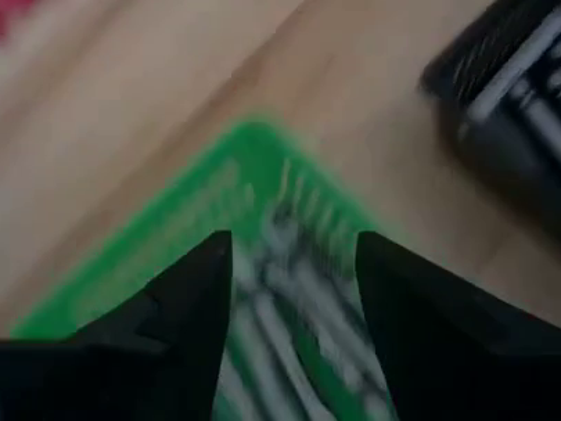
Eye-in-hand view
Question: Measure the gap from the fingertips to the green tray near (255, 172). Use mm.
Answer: around 96mm

